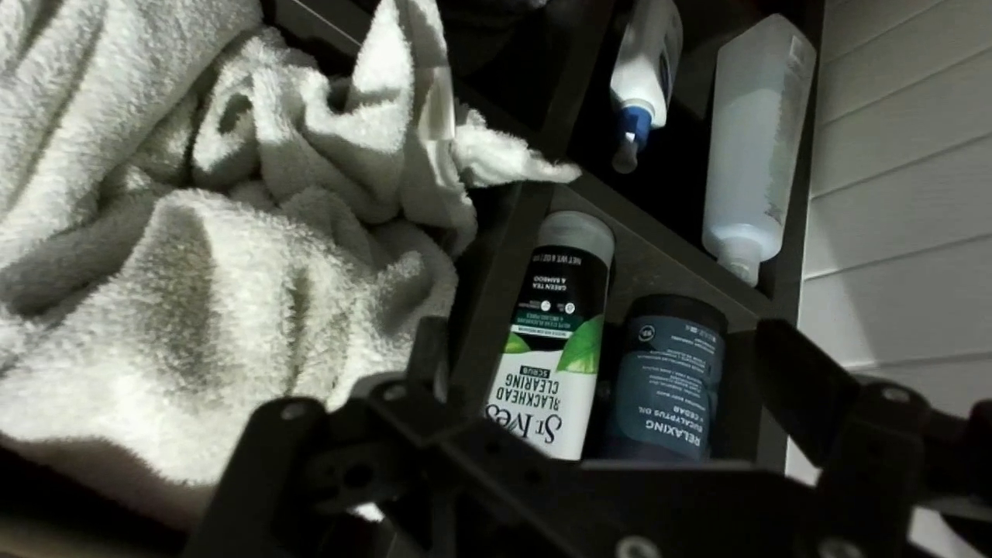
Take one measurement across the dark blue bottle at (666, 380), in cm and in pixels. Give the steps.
Real size: about 6.4 cm
Edge pixels: (616, 371), (720, 390)
Apparent size = sqrt((720 - 616)^2 + (390 - 371)^2) = 106 px
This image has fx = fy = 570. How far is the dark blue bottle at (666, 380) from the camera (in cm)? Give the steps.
Distance = focal length * real size / apparent size = 570 * 6.4 / 106 = 34.4 cm
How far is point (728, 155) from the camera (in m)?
0.406
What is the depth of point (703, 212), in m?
0.406
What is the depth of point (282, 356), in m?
0.199
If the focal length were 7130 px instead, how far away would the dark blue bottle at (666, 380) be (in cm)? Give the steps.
Distance = focal length * real size / apparent size = 7130 * 6.4 / 106 = 430.5 cm
